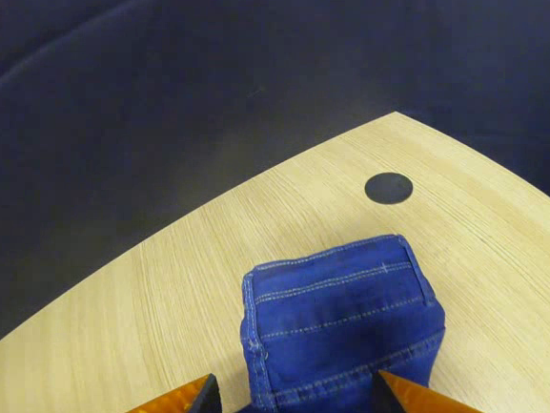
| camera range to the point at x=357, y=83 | 37.1 cm. |
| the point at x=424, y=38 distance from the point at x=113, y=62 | 39.2 cm. |
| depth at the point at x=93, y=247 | 34.6 cm. |
